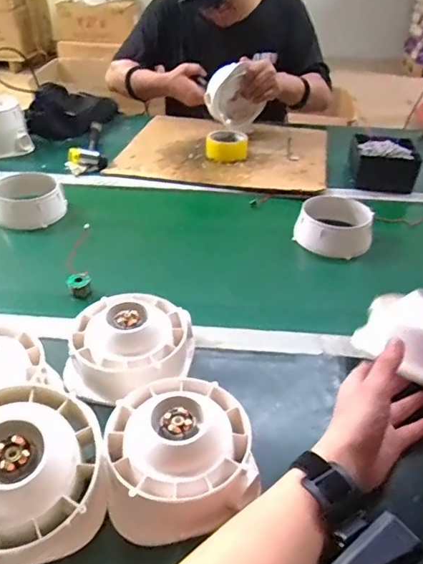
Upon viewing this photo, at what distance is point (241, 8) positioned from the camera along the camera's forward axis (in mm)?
1183

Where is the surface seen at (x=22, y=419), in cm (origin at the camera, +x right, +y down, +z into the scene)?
(-15.1, 11.0, 38.1)

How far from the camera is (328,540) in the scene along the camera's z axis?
0.354 m

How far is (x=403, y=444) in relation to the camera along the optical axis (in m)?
0.467

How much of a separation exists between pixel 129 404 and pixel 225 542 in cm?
15.6

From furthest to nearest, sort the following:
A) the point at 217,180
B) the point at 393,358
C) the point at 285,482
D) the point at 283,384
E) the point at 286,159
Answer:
the point at 286,159, the point at 217,180, the point at 283,384, the point at 393,358, the point at 285,482

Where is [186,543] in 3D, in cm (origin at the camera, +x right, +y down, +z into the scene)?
(-2.1, 21.8, 39.8)

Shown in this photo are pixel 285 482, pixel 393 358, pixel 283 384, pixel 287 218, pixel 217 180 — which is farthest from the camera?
pixel 217 180

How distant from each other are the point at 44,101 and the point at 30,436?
90.8cm

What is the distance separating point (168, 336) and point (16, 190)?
48.0 centimetres

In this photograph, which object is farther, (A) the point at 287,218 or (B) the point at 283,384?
(A) the point at 287,218

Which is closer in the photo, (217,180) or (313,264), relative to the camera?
(313,264)

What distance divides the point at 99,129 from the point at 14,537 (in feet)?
3.305

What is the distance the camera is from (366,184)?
3.193 ft

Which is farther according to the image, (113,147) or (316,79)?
(316,79)

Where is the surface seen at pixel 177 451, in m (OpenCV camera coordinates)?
(-0.028, 0.144, 0.404)

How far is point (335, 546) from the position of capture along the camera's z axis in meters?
0.353

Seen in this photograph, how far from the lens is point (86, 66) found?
2.001 meters

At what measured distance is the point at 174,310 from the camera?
0.567m

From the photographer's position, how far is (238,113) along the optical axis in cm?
113.7

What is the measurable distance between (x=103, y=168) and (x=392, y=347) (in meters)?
0.735

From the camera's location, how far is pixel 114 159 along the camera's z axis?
102.7 cm

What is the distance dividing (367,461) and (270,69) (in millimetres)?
902
